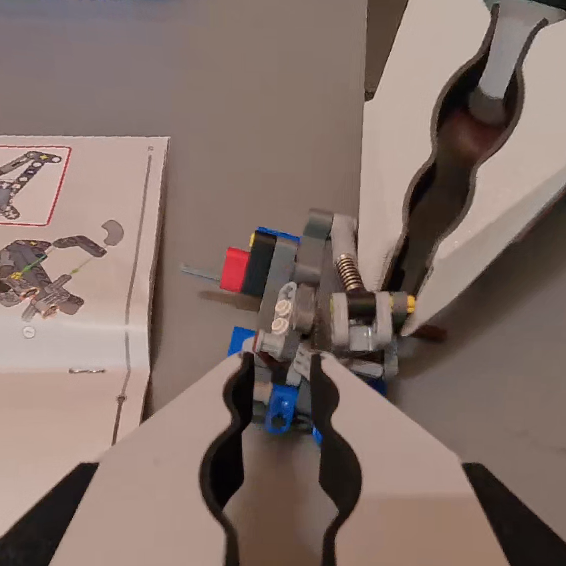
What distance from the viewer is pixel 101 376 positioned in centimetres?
19.0

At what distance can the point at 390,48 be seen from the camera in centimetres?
17.9

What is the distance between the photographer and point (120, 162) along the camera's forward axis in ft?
0.877

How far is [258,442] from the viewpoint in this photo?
0.177m

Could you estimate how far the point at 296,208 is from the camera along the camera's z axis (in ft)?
0.842
